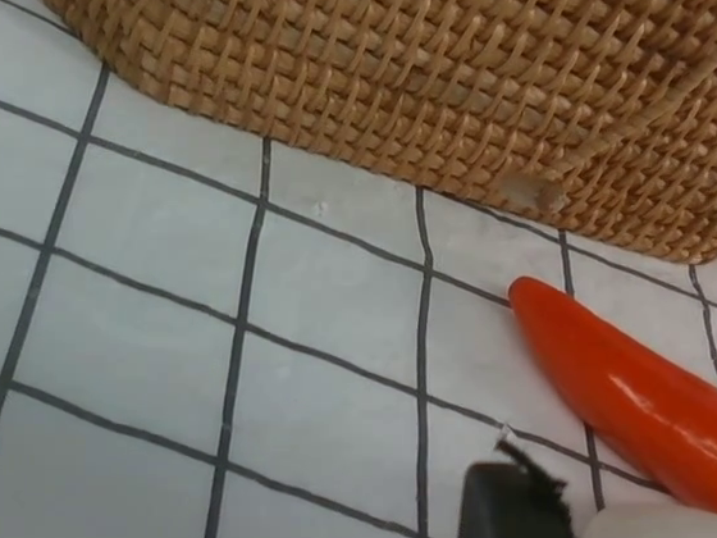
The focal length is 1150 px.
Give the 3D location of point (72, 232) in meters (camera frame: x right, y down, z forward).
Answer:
(-0.065, -0.008, 0.258)

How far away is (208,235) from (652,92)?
126mm

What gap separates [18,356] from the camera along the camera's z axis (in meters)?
0.229

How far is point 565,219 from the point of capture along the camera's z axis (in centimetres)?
35.6

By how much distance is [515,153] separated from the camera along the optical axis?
33.1 centimetres

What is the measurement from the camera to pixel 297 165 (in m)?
0.317

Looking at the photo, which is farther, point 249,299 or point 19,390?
point 249,299

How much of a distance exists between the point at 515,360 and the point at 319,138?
79 millimetres

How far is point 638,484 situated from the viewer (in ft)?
0.990

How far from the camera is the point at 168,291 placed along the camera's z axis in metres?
0.262

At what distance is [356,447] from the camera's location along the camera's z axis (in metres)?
0.262

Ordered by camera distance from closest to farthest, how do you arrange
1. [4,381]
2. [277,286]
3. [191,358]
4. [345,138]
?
[4,381], [191,358], [277,286], [345,138]

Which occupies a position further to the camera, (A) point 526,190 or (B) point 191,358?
(A) point 526,190

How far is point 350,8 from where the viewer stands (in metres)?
0.289

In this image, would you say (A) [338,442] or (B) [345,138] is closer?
(A) [338,442]

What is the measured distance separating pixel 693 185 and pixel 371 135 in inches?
3.85

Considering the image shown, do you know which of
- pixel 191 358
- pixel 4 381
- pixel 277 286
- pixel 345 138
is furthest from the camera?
pixel 345 138

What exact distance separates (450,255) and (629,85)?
2.52 inches

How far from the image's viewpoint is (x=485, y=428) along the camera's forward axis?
28.7cm

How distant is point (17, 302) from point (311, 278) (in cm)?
8.0

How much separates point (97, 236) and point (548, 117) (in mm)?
130

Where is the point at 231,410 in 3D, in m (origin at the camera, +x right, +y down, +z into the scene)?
(-0.027, 0.031, 0.249)

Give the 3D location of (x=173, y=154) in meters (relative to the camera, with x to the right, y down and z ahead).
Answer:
(-0.047, -0.030, 0.294)
